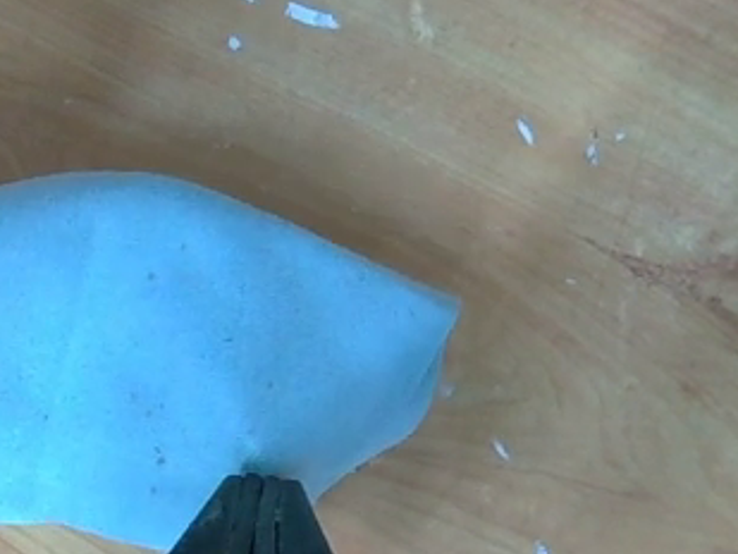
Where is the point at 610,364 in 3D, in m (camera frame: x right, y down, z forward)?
(0.040, 0.015, 0.172)

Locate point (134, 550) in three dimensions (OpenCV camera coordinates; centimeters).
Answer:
(-4.6, 5.4, 19.6)

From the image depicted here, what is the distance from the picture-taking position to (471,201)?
0.555 ft

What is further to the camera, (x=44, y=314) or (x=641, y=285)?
(x=641, y=285)

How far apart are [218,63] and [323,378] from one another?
0.06m

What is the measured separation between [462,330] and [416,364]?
0.02 meters

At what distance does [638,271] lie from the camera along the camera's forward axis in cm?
16.8

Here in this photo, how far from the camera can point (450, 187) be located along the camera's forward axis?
16.9 cm

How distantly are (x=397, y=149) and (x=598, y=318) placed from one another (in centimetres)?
4.3

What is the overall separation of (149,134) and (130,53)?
1.3cm

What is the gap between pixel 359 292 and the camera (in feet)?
0.50

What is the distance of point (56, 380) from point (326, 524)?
63 millimetres

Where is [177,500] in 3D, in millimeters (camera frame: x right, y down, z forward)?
(-29, 34, 152)

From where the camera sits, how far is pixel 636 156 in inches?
6.44

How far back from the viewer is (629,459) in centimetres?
17.6

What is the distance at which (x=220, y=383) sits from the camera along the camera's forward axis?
0.15 m

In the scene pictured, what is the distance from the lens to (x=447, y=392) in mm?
178

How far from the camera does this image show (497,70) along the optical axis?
164mm

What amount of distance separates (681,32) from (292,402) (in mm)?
79
